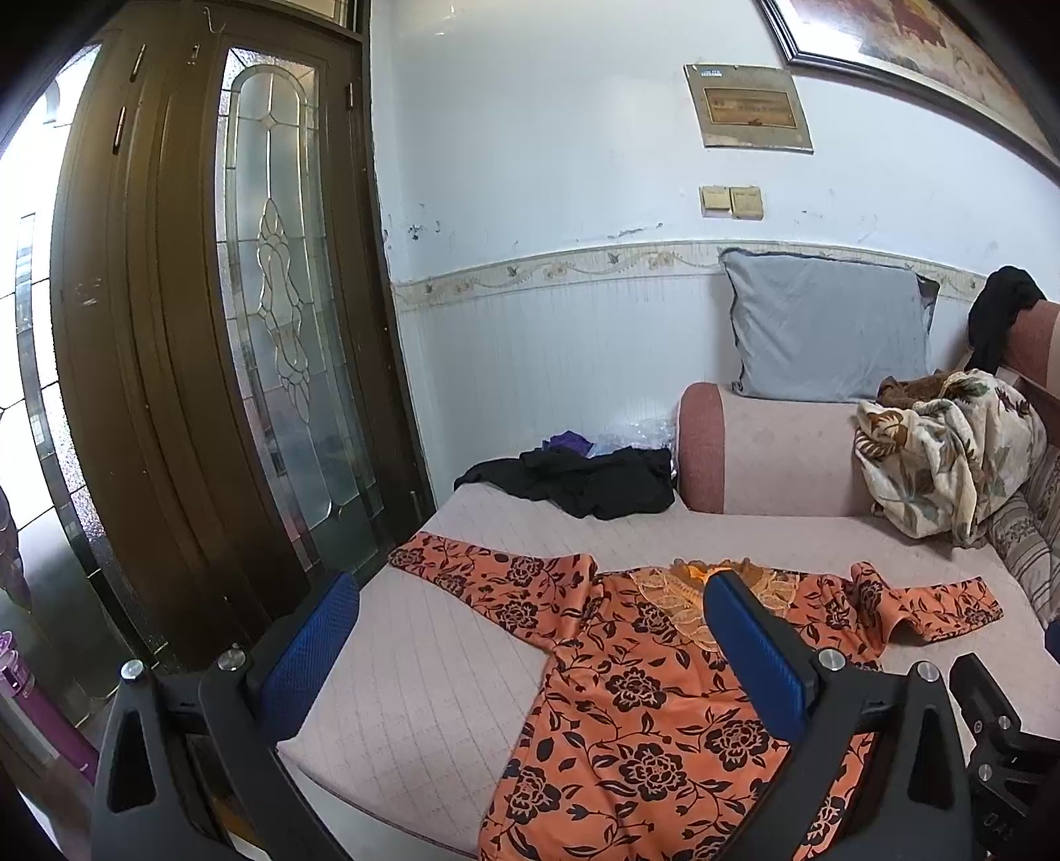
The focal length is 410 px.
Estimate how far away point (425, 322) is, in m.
1.25
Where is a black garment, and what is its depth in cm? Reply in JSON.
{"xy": [623, 482], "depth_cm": 79.2}
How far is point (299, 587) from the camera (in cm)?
84.0
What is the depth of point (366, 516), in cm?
111.0
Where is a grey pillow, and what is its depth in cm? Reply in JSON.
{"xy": [822, 330], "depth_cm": 72.6}
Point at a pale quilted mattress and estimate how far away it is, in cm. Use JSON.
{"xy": [410, 730], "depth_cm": 38.3}
